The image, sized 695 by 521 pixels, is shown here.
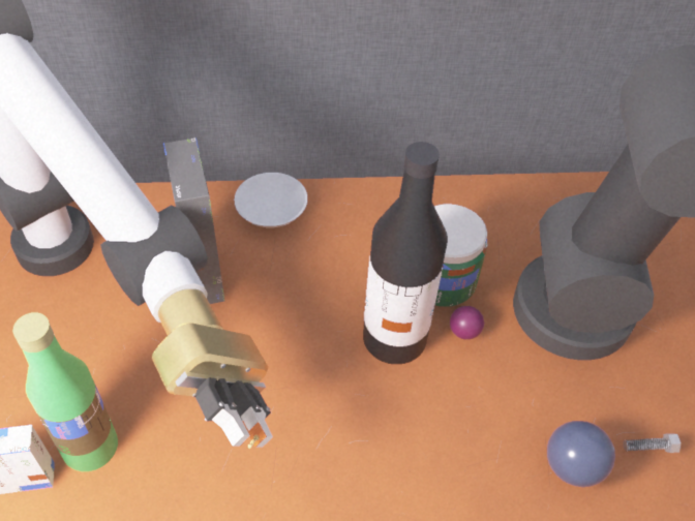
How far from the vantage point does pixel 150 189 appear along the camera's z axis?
1.086 m

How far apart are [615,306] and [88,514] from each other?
0.595 metres

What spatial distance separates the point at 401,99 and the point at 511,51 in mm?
186

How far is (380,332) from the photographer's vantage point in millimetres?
888

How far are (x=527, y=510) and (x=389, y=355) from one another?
22.0 centimetres

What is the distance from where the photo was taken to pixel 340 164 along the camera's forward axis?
1415 millimetres

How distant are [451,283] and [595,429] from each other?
227mm

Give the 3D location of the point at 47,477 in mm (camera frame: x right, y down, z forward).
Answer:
(-306, 221, 801)

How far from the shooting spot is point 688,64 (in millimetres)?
731

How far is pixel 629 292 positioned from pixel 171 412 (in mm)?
510

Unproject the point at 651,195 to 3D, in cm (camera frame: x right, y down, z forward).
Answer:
(27.5, -5.9, 73.7)

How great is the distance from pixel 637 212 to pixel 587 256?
83 mm

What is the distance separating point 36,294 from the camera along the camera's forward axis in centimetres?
97.1

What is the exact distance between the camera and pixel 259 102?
1292 mm

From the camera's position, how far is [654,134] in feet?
2.333

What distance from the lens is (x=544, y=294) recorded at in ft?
3.127

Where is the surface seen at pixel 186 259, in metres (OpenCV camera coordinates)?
(-0.162, -0.001, 0.796)

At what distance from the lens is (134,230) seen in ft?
2.556
